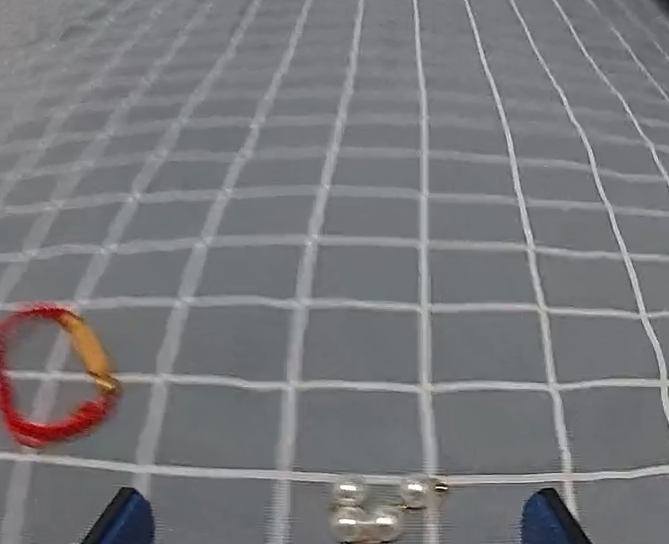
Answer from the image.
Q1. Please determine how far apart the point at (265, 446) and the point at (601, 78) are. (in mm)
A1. 378 mm.

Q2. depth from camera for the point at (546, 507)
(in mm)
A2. 103 mm.

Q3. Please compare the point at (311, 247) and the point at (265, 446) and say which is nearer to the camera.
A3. The point at (265, 446).

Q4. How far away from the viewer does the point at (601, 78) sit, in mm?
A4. 385 mm.

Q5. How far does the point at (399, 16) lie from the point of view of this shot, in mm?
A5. 458 mm.

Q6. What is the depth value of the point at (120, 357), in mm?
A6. 208 mm.

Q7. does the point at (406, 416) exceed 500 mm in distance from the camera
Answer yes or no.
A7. No.

